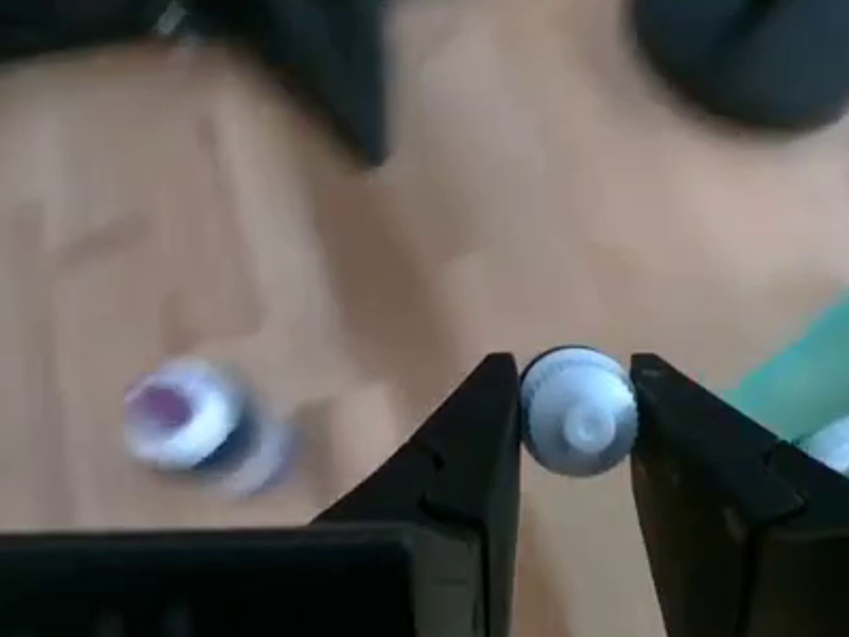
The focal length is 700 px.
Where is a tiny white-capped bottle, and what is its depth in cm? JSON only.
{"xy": [578, 409], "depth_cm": 8.9}
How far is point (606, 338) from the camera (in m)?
0.329
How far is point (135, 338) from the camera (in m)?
0.306
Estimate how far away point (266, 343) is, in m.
0.311
